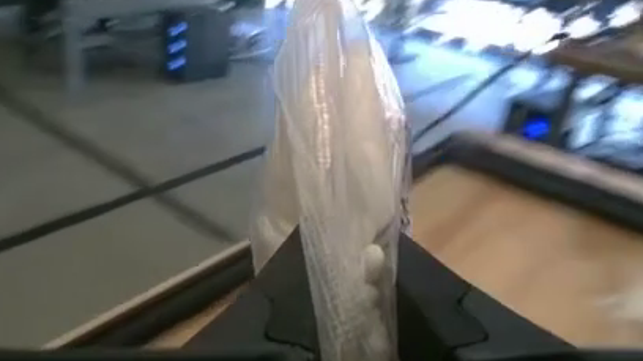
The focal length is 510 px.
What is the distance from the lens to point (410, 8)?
4.488 m

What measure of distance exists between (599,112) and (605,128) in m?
0.135

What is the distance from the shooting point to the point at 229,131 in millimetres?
2951

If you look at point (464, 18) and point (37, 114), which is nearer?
point (37, 114)

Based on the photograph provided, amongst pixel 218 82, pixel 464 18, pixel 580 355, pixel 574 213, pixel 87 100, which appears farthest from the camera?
pixel 464 18

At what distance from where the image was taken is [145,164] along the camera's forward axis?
2451mm

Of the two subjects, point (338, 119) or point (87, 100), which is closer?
point (338, 119)

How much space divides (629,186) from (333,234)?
0.724 metres

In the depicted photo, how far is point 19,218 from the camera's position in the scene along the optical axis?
1.924m

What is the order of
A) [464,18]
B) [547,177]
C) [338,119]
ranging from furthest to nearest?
[464,18] > [547,177] > [338,119]

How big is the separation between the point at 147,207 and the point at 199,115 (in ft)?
3.718

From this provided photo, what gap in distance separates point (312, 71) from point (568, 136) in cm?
195.2

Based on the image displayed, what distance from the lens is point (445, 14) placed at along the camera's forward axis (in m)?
4.331

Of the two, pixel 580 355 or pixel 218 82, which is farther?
pixel 218 82

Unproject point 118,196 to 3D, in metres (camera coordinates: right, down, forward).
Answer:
(-0.870, 0.067, 2.162)

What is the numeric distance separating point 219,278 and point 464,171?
0.411 metres

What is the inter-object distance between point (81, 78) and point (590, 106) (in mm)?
3051

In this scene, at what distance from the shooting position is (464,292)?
0.246 ft

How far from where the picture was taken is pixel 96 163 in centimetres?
240.3

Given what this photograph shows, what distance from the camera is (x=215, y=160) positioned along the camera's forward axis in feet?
8.535

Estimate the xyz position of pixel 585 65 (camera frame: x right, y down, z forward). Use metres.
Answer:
(0.846, -0.371, 1.643)

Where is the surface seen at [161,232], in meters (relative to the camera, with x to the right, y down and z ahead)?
(-0.620, 0.200, 1.963)

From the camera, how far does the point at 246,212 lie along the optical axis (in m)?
2.190
